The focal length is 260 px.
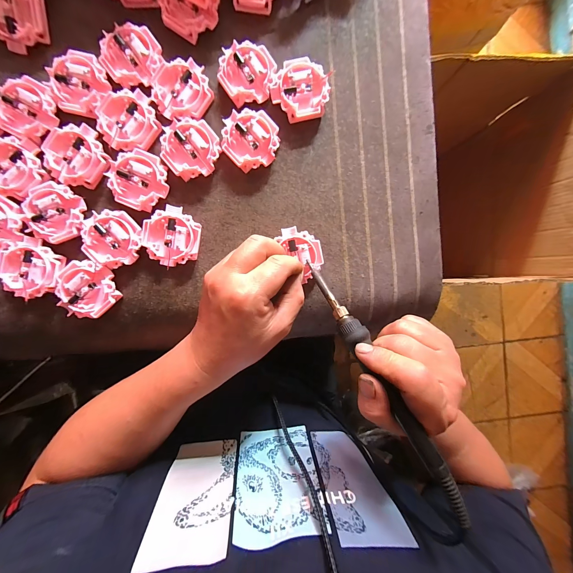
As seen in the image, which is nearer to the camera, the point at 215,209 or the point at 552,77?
the point at 215,209

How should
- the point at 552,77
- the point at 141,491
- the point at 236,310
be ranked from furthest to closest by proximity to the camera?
the point at 552,77 > the point at 141,491 > the point at 236,310

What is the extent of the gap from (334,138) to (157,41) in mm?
186

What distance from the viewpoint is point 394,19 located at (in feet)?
0.85

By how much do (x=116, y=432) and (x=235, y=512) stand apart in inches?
4.92

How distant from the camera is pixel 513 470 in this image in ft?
3.37

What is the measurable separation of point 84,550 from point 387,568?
0.22m

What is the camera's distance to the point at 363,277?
266 mm

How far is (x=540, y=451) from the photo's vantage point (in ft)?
3.37

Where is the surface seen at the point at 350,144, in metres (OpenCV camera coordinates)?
(0.066, -0.144, 0.262)

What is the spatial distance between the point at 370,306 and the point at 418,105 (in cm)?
21.2

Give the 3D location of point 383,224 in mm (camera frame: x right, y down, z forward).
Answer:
(100, -64, 267)

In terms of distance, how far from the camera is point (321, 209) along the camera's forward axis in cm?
26.3

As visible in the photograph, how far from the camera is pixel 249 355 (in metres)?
0.21

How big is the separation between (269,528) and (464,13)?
0.91 metres

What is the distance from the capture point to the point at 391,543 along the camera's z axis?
0.20 metres

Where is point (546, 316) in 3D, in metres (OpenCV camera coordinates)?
(1.001, 0.116, 0.989)

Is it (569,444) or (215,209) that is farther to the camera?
(569,444)

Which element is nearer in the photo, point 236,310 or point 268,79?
point 236,310

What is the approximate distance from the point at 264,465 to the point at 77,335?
237 millimetres

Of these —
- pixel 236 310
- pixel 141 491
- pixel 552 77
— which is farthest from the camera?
pixel 552 77

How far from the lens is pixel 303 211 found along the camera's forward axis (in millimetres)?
262

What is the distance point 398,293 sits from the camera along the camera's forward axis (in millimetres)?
271
